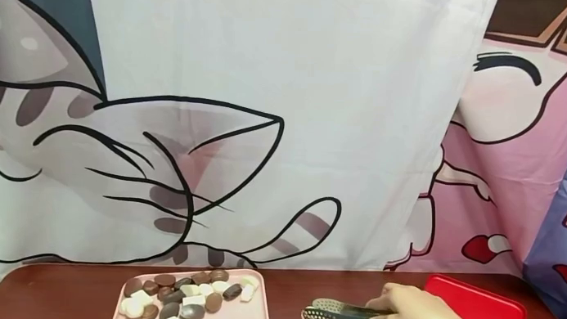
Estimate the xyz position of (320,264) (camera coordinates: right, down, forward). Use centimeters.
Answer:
(7.3, 23.1, 75.5)

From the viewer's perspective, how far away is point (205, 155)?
0.616 m

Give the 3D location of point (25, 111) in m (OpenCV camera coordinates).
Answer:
(-0.343, -0.068, 0.573)

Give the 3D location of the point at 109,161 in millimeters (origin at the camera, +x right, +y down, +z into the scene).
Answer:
(-265, 7, 634)

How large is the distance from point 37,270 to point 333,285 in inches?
21.60

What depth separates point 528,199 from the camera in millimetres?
603

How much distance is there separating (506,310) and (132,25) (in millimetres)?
784

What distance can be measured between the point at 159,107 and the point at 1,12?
0.196 m

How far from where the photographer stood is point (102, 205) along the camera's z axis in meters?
0.683

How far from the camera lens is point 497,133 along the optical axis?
1.879 ft

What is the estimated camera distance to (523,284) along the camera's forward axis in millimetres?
741

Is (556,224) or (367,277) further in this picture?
(367,277)

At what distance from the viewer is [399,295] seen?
399mm

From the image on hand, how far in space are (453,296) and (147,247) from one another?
583mm

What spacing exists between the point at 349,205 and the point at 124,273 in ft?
1.417

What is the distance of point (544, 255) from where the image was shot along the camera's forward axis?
63.6 cm

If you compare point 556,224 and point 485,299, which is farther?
point 485,299

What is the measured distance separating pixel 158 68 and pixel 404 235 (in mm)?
516

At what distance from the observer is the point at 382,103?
572 millimetres

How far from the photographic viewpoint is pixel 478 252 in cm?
75.1
